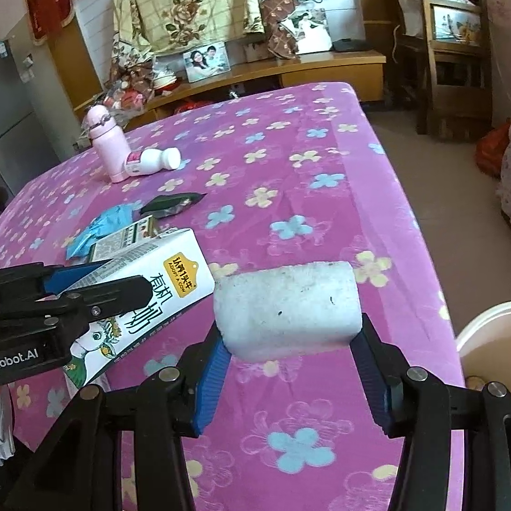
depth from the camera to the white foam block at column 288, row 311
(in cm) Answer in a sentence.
The range from the camera to the white foam block at column 288, row 311 is 10.0 cm.
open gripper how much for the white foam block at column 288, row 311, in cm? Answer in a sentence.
The width of the white foam block at column 288, row 311 is 3.5 cm.
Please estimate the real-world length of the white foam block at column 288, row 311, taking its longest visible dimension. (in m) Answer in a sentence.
A ruler laid along the white foam block at column 288, row 311 would read about 0.055 m.
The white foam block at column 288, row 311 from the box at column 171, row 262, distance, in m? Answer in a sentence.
The real-world distance between the white foam block at column 288, row 311 and the box at column 171, row 262 is approximately 0.097 m.
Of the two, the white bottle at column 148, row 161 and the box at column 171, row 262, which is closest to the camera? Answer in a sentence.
Looking at the white bottle at column 148, row 161 and the box at column 171, row 262, the camera sits closer to the box.
